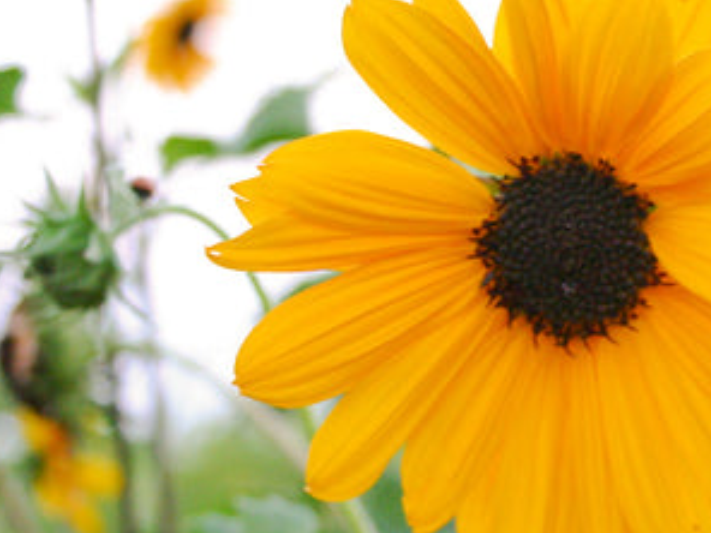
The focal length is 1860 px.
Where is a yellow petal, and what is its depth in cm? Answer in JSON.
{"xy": [354, 205], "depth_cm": 24.0}
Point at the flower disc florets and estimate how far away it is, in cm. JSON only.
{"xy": [568, 248], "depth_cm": 26.6}
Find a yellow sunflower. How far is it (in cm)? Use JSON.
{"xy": [565, 274], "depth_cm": 26.7}
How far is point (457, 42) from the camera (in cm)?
23.3
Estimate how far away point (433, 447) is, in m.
0.251
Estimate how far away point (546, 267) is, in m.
0.265
